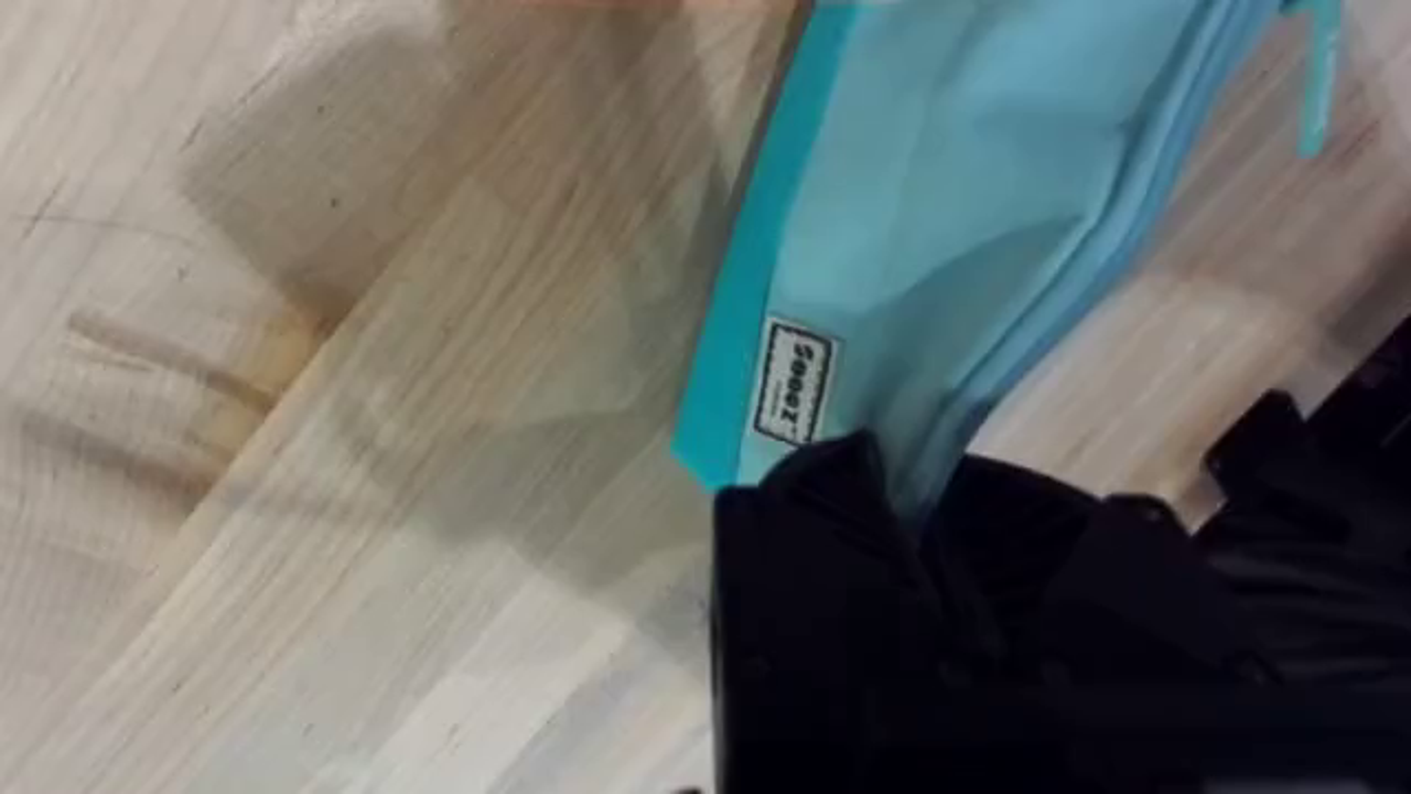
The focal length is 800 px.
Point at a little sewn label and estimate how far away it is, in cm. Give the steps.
Position in the image: (796, 387)
Edge pixels: (776, 440), (804, 329)
Apparent span = √((804 - 776)² + (440 - 329)²) = 114 px
Actual span ≈ 3.0 cm
Distance = focal length × actual span / apparent span = 800 × 3.0 / 114 = 21.1 cm
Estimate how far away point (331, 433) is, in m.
0.215
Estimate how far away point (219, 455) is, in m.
0.207
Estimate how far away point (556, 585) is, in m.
0.262
